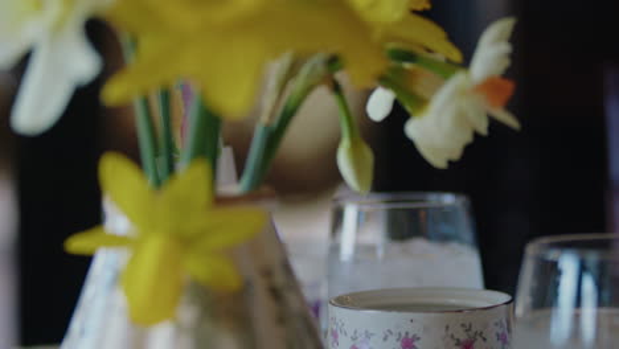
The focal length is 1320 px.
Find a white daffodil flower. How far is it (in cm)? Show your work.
Position in the image: (467, 101)
Opposite edges: (426, 159), (515, 20)
Size in pixels = √((515 − 426)² + (159 − 20)²) = 165 px
Actual size ≈ 6.9 cm
Depth = focal length × actual size / size in pixels = 1320 × 6.9 / 165 = 55.2 cm
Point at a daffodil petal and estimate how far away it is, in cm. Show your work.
Position in the image: (53, 79)
Opposite edges: (19, 132), (83, 35)
Size in pixels = √((83 − 19)² + (132 − 35)²) = 116 px
Actual size ≈ 4.4 cm
Depth = focal length × actual size / size in pixels = 1320 × 4.4 / 116 = 50.1 cm
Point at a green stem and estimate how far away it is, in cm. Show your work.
Position in the image: (143, 126)
Opposite edges: (127, 37), (155, 187)
Size in pixels = √((155 − 127)² + (187 − 37)²) = 153 px
Actual size ≈ 6.4 cm
Depth = focal length × actual size / size in pixels = 1320 × 6.4 / 153 = 55.2 cm
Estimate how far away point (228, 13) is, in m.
0.47
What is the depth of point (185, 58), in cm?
47.6
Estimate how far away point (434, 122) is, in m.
0.56
